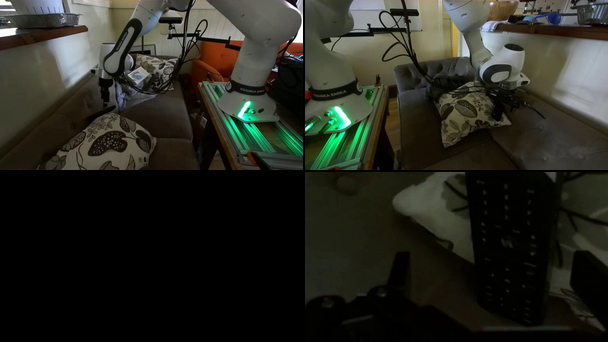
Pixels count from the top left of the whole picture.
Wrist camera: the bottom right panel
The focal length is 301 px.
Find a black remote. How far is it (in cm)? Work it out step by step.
Position in the image: (514, 226)
Edge pixels: (469, 219), (556, 229)
Apparent size = √((556 − 469)² + (229 − 219)²) = 88 px
Actual size ≈ 5.5 cm
Distance from the camera = focal length × actual size / apparent size = 301 × 5.5 / 88 = 18.8 cm
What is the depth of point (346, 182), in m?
0.28
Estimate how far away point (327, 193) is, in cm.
26.5
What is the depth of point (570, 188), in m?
0.19
